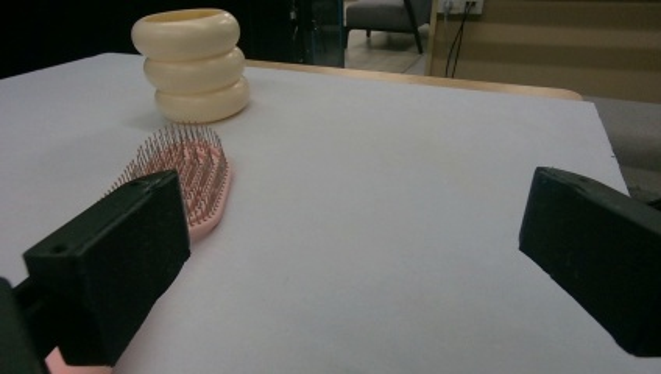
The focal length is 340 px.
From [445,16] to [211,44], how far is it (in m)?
1.341

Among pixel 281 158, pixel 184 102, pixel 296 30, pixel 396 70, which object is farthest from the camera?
pixel 396 70

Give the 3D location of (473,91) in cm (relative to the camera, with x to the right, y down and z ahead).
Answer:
(17.0, -11.5, 39.8)

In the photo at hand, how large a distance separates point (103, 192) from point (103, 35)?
82.2cm

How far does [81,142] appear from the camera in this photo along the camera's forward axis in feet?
1.102

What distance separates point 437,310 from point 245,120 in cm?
27.7

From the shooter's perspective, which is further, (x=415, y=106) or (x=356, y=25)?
(x=356, y=25)

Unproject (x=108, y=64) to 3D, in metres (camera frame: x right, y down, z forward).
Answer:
(-0.386, -0.216, 0.588)

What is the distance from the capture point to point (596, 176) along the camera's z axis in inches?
9.58

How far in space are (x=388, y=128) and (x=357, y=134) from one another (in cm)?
3.3

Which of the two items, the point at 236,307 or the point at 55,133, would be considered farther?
the point at 55,133

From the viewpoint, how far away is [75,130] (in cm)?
36.3

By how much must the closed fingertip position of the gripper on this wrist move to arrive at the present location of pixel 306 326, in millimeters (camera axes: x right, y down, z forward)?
(-20, 57, 47)

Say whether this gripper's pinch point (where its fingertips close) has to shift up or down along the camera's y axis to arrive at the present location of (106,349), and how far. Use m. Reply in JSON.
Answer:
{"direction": "down", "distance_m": 0.021}

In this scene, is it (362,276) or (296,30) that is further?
(296,30)

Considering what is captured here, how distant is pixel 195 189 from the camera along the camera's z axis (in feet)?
0.786

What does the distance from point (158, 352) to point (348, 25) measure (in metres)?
3.272

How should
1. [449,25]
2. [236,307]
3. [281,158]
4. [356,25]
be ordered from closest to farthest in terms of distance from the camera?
1. [236,307]
2. [281,158]
3. [449,25]
4. [356,25]

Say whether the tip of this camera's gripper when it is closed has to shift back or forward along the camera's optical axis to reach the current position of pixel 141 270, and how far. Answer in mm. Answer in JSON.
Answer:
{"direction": "back", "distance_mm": 43}

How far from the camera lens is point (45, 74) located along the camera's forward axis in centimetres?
55.3

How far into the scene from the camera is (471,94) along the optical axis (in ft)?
1.287

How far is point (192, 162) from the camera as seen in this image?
26.2 centimetres

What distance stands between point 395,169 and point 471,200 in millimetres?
63

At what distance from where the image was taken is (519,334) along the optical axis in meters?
0.148

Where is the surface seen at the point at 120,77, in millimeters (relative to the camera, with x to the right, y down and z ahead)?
(-325, -173, 524)

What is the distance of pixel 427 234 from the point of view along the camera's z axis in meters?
0.204

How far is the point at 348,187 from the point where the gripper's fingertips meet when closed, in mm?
139
